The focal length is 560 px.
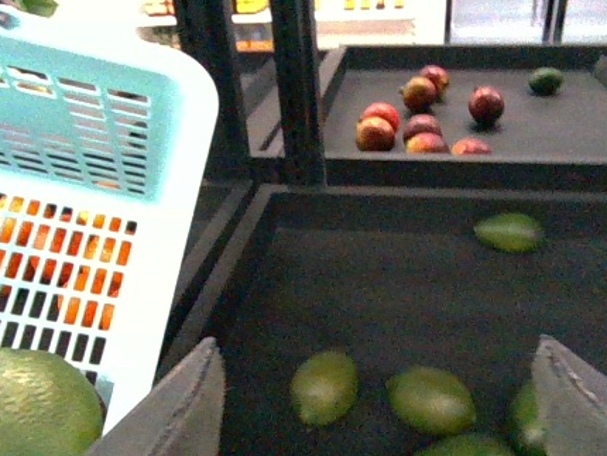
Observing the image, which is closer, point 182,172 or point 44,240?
point 182,172

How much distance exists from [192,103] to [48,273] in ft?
0.76

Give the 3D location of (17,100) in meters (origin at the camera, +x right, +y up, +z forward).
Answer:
(-0.175, 0.078, 0.348)

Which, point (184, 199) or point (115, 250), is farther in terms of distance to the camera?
point (115, 250)

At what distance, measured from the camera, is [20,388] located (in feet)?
1.10

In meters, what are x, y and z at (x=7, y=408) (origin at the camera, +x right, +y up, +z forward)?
(-0.171, -0.104, 0.328)

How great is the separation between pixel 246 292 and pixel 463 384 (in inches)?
12.87

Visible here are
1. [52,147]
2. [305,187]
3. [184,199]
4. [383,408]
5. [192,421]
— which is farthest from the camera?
[305,187]

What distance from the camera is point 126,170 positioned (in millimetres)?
422

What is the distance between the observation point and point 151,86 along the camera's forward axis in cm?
31.7

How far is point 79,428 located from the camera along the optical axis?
0.34 meters

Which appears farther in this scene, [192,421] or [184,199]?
[184,199]

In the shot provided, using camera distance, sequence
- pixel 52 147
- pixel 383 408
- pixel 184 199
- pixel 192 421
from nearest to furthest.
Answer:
pixel 192 421, pixel 184 199, pixel 52 147, pixel 383 408

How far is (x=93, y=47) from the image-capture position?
0.989ft

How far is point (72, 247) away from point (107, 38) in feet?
0.71

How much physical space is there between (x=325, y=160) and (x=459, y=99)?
1.347 ft

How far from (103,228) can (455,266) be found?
1.715 feet

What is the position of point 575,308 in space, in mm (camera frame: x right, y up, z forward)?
(360, -107, 730)

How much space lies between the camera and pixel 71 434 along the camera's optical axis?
33.2cm

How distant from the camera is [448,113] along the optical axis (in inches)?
42.99

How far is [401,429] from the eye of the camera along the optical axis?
0.57 m

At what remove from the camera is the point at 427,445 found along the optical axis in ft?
1.82
